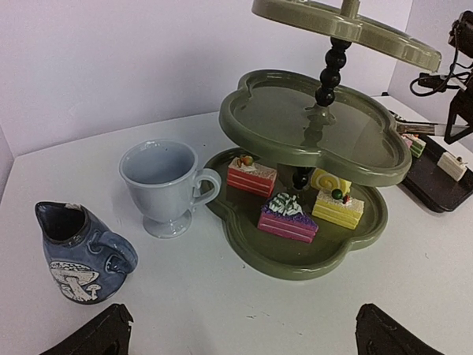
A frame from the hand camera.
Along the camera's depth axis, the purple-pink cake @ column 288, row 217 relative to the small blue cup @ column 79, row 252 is farther.
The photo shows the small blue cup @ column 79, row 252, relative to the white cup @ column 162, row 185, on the left.
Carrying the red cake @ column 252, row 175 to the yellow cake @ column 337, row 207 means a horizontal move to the right in the frame.
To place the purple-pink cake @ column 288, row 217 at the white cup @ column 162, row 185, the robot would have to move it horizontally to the left in the image.
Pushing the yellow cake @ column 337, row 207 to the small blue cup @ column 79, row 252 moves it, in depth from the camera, closer
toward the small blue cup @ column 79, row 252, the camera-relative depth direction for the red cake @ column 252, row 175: closer
